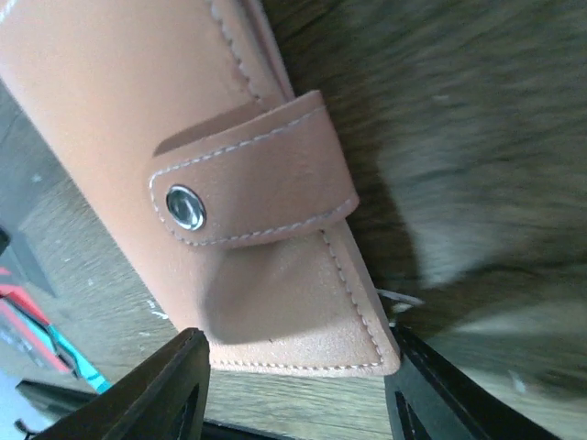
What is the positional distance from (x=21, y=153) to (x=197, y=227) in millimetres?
126

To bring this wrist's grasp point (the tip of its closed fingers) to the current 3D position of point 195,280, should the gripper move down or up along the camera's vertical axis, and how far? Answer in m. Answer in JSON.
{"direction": "up", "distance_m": 0.019}

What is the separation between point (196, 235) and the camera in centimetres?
7.2

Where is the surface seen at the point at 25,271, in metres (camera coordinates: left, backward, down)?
(0.178, -0.236, 0.035)

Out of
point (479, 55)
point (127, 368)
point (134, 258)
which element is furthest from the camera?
point (127, 368)

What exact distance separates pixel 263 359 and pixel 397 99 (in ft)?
0.237

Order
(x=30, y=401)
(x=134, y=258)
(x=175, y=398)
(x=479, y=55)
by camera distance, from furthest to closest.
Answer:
1. (x=30, y=401)
2. (x=134, y=258)
3. (x=175, y=398)
4. (x=479, y=55)

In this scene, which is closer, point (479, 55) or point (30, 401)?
point (479, 55)

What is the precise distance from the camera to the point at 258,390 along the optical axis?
0.155 metres

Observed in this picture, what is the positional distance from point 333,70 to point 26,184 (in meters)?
0.163

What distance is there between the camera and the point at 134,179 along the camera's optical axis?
80 millimetres

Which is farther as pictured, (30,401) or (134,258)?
(30,401)

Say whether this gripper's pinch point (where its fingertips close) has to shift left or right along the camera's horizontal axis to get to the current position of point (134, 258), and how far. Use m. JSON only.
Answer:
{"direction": "left", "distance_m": 0.047}

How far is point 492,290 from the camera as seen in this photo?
0.243ft

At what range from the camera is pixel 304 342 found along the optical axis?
0.271 ft

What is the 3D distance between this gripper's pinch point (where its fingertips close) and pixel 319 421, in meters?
0.066

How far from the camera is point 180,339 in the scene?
0.083 metres

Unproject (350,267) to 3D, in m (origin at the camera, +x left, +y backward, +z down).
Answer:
(-0.011, -0.068, 0.009)

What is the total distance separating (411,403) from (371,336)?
2.0 centimetres

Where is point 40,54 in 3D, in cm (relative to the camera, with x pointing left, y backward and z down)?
(5.3, -7.5, -3.5)

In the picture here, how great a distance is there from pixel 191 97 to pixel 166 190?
0.019 meters

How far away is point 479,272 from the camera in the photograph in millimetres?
73

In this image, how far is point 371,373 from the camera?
8.0cm

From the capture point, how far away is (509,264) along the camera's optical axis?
0.069m

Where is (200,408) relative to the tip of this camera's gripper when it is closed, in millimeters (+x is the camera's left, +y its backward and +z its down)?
(25, 4, 14)

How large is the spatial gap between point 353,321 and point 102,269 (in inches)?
5.57
